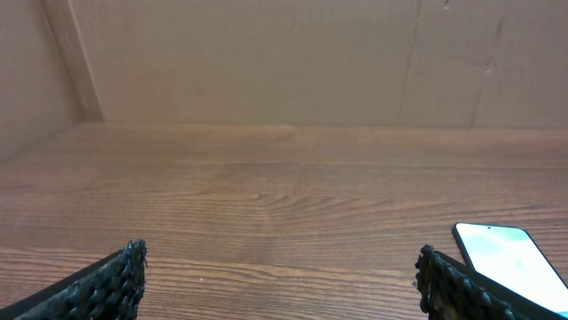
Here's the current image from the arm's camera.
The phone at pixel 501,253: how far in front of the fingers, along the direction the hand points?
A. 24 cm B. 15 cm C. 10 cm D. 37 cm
B. 15 cm

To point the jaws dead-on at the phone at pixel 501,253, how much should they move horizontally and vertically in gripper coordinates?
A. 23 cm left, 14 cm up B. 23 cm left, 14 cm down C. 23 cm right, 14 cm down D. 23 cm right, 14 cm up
C. 23 cm right, 14 cm down

